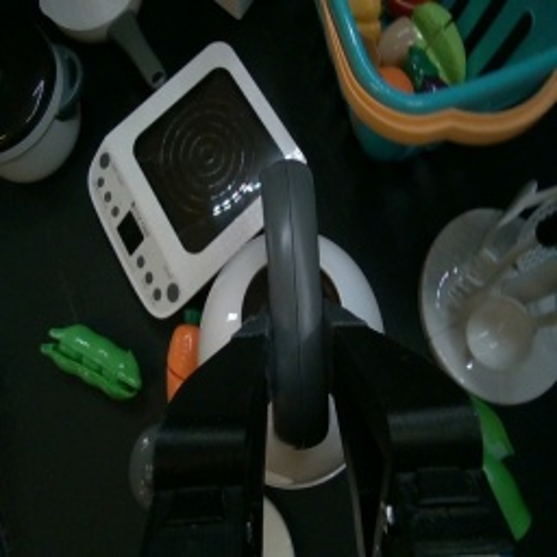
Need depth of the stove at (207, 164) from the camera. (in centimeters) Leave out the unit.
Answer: 32.1
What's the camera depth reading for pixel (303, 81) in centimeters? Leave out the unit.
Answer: 37.0
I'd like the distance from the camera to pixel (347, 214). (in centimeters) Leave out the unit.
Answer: 33.8
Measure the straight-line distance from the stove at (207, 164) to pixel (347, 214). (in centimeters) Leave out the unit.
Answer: 13.9
